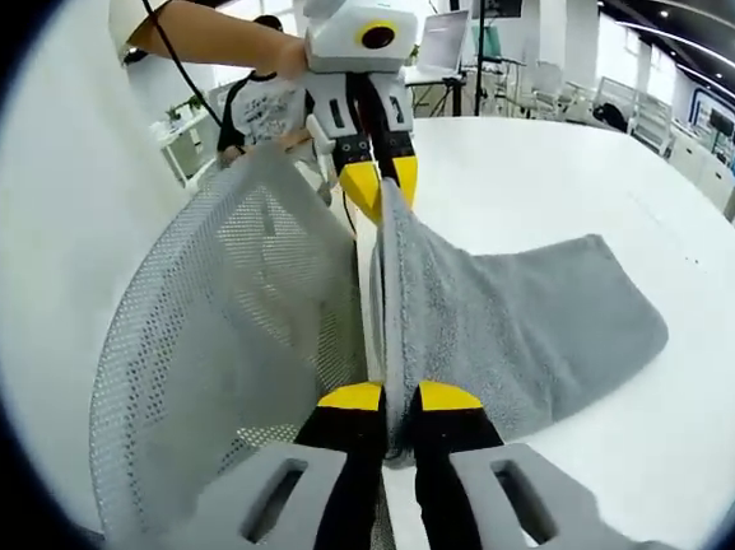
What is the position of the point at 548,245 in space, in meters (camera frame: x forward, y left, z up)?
(0.298, -0.237, 0.038)

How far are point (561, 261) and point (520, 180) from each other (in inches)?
8.63

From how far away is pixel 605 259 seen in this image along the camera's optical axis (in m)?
0.25

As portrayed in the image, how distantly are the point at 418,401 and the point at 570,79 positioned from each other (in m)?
4.85

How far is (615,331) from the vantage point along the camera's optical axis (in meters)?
0.19

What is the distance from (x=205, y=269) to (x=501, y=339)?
0.830 feet

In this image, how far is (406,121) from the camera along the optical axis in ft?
0.64

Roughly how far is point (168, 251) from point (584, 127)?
46.15 inches

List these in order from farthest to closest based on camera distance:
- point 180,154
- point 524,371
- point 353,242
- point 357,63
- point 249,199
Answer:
1. point 180,154
2. point 353,242
3. point 249,199
4. point 524,371
5. point 357,63

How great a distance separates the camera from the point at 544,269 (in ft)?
0.86

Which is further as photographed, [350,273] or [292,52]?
[350,273]

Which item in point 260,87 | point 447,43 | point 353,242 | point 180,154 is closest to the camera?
point 353,242

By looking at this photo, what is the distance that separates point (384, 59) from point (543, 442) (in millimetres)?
331

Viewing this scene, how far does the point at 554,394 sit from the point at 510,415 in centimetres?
4.7

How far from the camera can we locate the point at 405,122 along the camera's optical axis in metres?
0.20

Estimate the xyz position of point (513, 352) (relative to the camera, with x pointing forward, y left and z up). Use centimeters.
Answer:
(21.0, -12.9, -7.1)

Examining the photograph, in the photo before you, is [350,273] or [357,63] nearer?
[357,63]

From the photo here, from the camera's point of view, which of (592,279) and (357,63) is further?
(592,279)

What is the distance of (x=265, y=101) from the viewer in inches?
33.30

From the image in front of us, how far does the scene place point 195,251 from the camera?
171 millimetres

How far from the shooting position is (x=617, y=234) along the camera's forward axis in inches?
11.31

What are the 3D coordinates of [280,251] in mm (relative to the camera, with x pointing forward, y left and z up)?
(247, 82, 22)

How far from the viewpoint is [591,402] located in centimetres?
16.0
